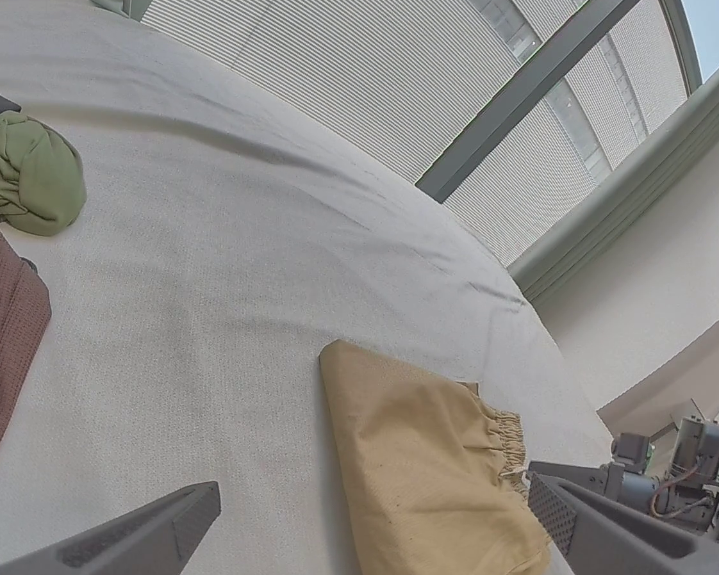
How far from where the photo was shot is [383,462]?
0.703ft

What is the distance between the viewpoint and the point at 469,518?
20.5cm

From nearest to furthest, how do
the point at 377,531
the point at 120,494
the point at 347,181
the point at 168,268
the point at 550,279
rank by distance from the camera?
the point at 120,494 < the point at 377,531 < the point at 168,268 < the point at 347,181 < the point at 550,279

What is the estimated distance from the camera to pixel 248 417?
21.7 centimetres

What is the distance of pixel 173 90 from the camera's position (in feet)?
1.650

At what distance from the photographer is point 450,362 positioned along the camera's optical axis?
453 mm

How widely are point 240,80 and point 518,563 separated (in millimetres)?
1136

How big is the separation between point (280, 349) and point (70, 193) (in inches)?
8.56

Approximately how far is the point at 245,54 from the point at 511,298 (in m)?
1.212

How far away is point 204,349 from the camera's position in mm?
232

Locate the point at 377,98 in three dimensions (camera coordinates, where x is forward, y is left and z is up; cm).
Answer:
(119.8, -6.7, 73.0)

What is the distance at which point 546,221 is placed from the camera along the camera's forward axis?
5.519 ft

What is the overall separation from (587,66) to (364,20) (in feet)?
3.227

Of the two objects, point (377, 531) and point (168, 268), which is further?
point (168, 268)

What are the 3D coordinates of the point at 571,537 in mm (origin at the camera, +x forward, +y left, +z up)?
(59, -53, -61)

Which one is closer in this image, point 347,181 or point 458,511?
point 458,511

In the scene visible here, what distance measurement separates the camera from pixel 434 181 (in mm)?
1438

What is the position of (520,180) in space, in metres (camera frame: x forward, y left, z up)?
(1.494, -0.778, 0.535)

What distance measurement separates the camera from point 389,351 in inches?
14.90

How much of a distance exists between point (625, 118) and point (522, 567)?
1.989 meters

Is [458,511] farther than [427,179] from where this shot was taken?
No

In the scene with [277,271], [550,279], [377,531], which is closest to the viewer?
[377,531]

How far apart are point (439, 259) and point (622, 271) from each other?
1.561 m
